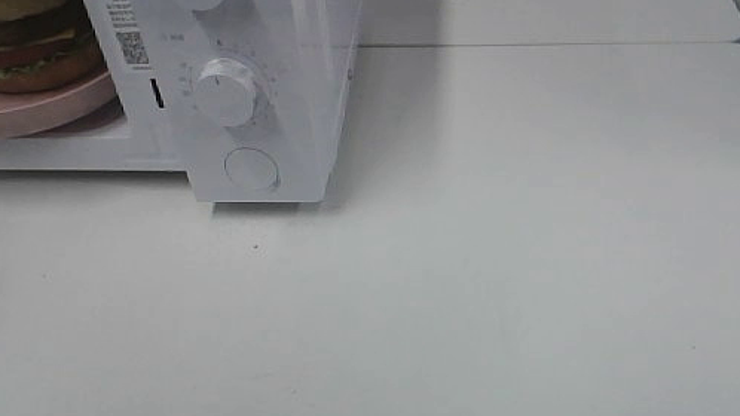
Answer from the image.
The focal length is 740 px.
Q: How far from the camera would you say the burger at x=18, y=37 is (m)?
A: 0.485
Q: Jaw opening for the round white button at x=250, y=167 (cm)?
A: 3.4
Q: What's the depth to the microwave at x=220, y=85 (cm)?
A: 43.0
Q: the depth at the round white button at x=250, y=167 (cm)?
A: 49.3
